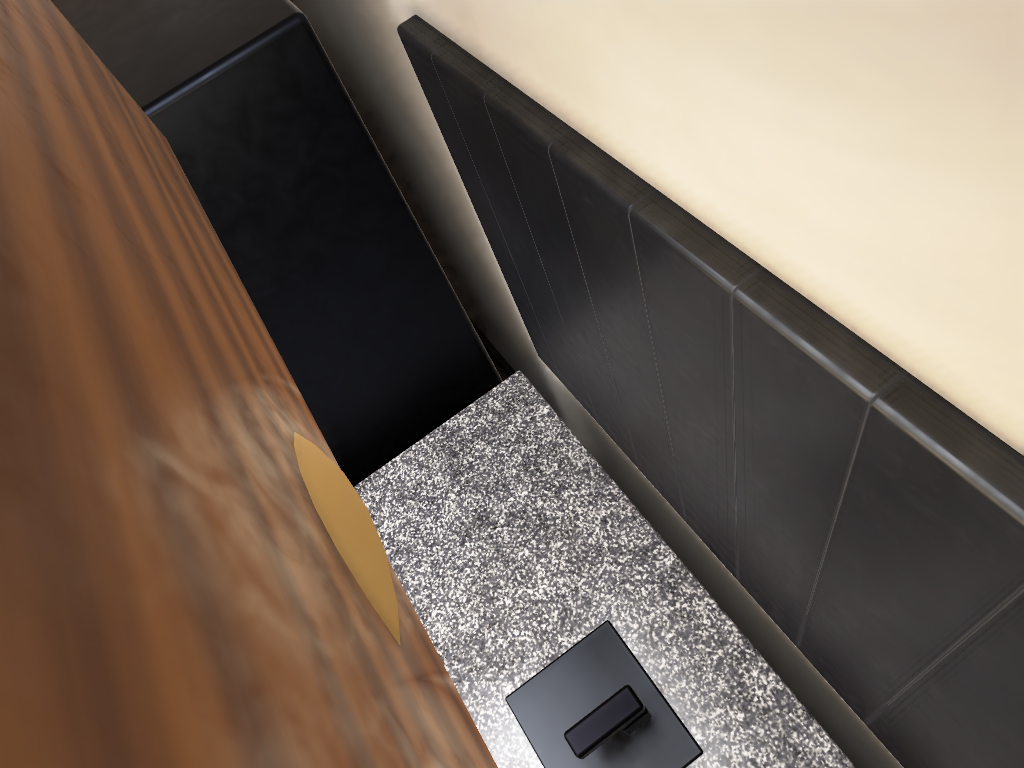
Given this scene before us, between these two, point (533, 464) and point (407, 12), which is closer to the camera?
point (407, 12)

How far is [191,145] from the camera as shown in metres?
1.137

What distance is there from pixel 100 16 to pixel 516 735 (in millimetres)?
1632

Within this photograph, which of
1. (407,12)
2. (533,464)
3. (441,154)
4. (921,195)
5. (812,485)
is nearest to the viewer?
(921,195)

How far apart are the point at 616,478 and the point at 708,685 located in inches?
38.13

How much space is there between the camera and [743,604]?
5.633 feet

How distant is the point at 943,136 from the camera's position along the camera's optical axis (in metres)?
0.394

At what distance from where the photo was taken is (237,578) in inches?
9.90

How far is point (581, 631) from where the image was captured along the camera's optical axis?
144.7 centimetres

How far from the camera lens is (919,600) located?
70.5 centimetres

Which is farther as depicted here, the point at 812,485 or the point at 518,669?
the point at 518,669

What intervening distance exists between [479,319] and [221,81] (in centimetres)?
178.0

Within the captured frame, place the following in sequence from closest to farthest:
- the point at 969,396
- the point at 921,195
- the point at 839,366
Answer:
the point at 921,195, the point at 969,396, the point at 839,366

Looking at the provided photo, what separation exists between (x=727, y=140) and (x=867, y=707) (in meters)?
1.014

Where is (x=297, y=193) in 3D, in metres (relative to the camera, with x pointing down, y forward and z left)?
(-0.359, 1.290, 0.404)

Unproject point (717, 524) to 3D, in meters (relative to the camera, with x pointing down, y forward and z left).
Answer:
(0.258, 1.259, -0.378)

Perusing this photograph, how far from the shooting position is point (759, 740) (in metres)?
1.258

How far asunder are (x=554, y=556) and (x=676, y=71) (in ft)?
3.844

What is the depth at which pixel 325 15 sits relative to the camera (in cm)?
172.9

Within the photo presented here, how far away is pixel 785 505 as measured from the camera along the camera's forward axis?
88.0 cm

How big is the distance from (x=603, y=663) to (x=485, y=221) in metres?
0.931

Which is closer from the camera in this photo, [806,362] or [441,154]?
[806,362]

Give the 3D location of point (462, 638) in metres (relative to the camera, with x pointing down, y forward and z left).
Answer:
(0.561, 1.509, 0.109)
